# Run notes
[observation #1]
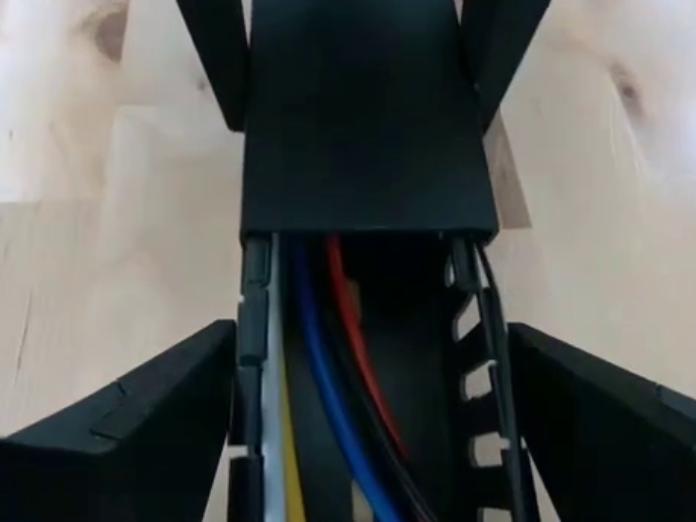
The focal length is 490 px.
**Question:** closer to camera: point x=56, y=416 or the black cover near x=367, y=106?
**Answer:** point x=56, y=416

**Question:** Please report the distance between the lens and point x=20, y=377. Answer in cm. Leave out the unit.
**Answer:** 12.3

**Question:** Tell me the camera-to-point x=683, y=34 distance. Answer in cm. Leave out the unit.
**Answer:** 19.6

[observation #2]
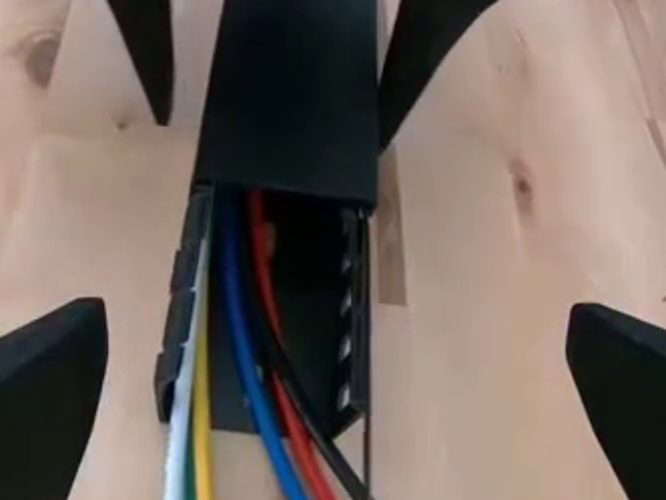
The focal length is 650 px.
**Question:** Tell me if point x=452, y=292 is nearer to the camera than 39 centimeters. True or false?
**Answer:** true

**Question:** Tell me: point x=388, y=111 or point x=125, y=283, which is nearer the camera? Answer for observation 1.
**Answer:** point x=388, y=111

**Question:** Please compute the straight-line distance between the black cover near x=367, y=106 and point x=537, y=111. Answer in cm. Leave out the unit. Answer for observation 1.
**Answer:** 9.3

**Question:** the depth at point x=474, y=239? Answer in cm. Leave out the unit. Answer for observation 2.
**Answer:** 23.9

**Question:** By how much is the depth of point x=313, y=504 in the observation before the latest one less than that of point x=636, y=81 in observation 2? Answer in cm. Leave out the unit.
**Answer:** 18.6

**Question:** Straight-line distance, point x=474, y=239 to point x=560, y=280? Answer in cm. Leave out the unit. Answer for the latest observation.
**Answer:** 3.4

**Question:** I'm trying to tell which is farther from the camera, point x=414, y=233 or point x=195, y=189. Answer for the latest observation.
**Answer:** point x=414, y=233

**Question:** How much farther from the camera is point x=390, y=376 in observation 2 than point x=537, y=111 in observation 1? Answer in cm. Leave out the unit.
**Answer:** 3.5

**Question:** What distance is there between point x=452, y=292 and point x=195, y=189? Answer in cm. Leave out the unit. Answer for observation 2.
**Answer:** 10.0

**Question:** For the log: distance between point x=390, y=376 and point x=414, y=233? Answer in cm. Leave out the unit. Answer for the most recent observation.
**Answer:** 5.4

